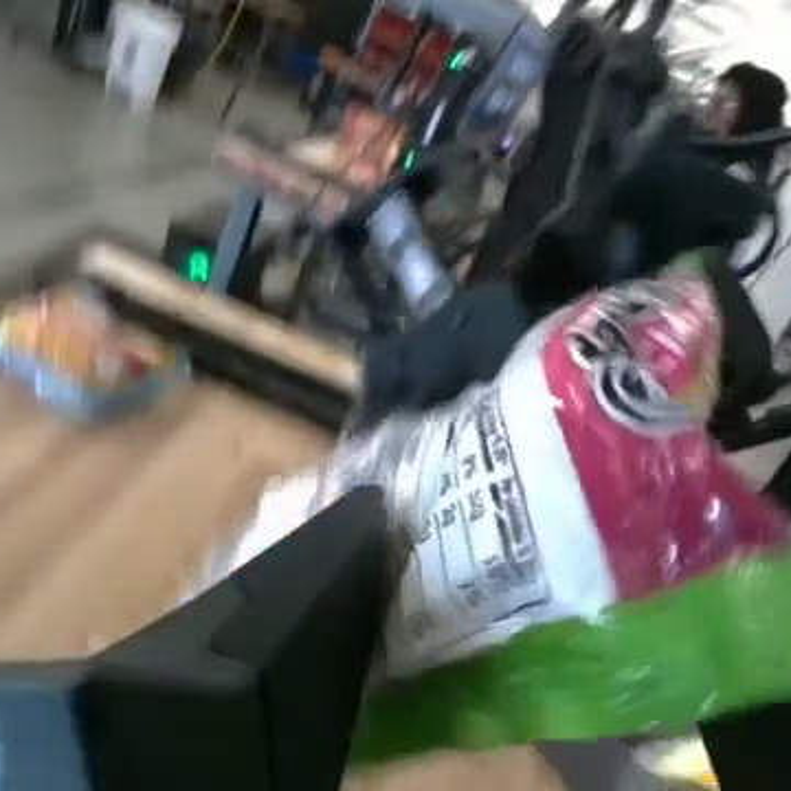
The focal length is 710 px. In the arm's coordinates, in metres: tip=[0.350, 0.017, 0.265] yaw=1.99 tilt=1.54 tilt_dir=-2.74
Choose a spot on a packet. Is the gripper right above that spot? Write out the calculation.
Packet: pixel (600, 528)
Going straight down, the gripper lands: below the image
Error right in the image ≈ -0.002 m
Error up in the image ≈ -0.026 m (as if seen from straight overhead; perspective puts the point's pixel above the landing spot)
Image right, in the arm's axes = (cos(yaw), sin(yaw)) = (cos(1.99), sin(1.99)) = (-0.407, 0.913)
Image up, in the arm's axes = (-sin(yaw), cos(yaw)) = (-0.913, -0.407)
Move = error right × image right + error up × image up = -0.002 × (-0.407, 0.913) + (-0.026) × (-0.913, -0.407) = (0.025, 0.009) m
Target = tip + move = (0.350, 0.017) + (0.025, 0.009) = (0.375, 0.026) m
Distance to move = √(0.025² + 0.009²) = 0.027 m
Lined up (within 0.02 m)? 0.027 ≥ 0.02, so no
